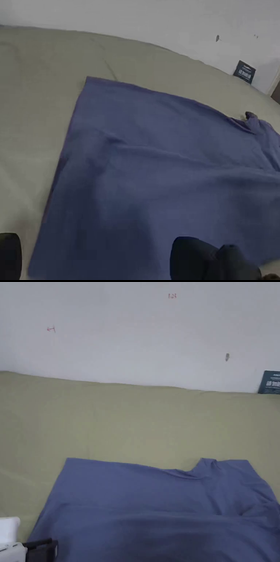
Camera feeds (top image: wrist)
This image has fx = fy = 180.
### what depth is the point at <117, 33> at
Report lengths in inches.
36.5 inches

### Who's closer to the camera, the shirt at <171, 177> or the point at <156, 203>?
the point at <156, 203>

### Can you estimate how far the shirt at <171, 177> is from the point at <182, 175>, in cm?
1.8 centimetres

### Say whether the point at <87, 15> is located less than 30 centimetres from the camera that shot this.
no

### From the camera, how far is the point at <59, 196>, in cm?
16.0 centimetres

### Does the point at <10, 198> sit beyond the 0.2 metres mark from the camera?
no

